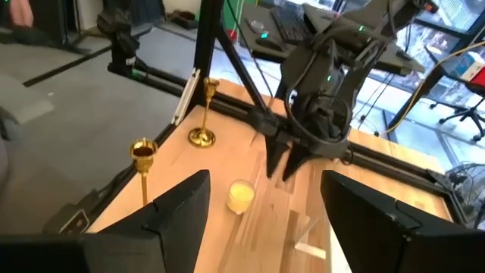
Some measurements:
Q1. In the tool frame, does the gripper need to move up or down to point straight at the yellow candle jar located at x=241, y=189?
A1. Down

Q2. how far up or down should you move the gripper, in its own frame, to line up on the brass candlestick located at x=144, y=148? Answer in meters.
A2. Down: 0.06 meters

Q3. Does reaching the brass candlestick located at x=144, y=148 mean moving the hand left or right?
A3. Left

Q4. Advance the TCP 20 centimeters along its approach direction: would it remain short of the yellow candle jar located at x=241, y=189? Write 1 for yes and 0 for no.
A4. 1

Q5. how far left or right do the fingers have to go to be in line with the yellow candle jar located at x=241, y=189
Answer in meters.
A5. Left: 0.02 meters

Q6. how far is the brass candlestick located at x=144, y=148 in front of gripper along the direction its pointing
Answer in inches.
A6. Roughly 7 inches

